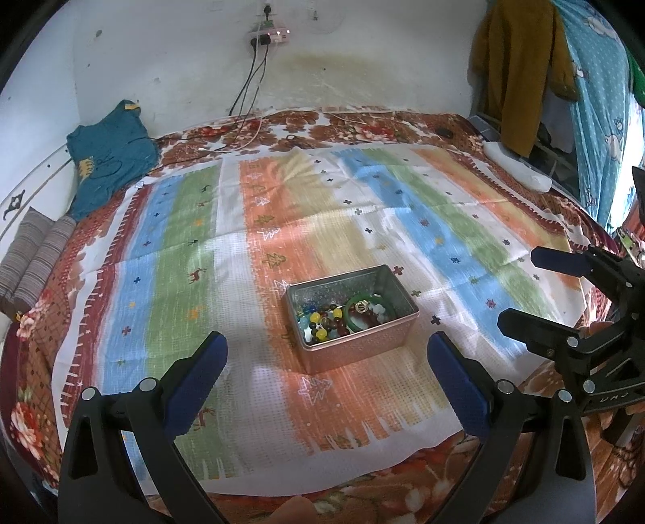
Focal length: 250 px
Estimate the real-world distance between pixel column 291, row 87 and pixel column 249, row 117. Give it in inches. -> Just about 9.2 in.
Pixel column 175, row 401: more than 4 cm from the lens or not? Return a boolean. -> True
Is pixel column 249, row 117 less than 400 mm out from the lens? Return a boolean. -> False
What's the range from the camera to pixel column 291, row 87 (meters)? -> Close to 0.893 m.
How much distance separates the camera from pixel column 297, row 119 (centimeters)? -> That's 92.6 cm.
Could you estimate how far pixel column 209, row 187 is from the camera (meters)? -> 0.586 m, roughly.
